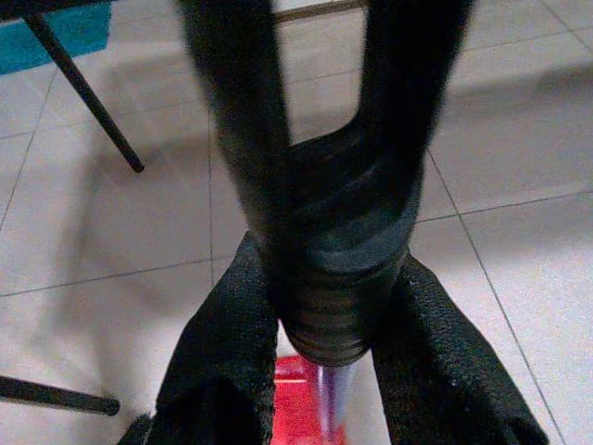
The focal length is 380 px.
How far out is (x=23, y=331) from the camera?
79.2 centimetres

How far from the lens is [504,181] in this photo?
83.7 cm

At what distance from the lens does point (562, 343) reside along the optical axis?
0.655 meters

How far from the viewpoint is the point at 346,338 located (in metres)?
0.076

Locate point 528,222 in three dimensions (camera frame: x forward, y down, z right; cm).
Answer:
(78.4, 1.3, 48.9)

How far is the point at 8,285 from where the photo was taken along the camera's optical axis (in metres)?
0.854

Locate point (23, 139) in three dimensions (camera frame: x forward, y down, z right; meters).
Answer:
(1.087, -0.222, -0.792)

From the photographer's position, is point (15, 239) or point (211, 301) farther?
point (15, 239)

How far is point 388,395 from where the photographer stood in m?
0.073

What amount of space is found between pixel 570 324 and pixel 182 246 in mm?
785

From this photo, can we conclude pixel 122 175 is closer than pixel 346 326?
No

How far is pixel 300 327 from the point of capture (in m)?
0.074

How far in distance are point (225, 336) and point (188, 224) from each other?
33.45 inches

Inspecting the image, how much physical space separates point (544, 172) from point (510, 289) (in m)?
0.302

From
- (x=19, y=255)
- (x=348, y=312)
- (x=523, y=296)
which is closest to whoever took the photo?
(x=348, y=312)

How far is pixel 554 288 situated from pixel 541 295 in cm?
2.9

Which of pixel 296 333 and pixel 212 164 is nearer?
pixel 296 333

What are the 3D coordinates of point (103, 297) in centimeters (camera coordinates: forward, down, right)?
(81.3, 17.7, -42.0)

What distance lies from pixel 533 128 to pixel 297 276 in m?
1.027

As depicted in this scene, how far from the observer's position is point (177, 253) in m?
0.843

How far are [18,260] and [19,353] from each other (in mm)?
229

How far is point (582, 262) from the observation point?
72.6 centimetres

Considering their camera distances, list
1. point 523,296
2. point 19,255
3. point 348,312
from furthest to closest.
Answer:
point 19,255
point 523,296
point 348,312
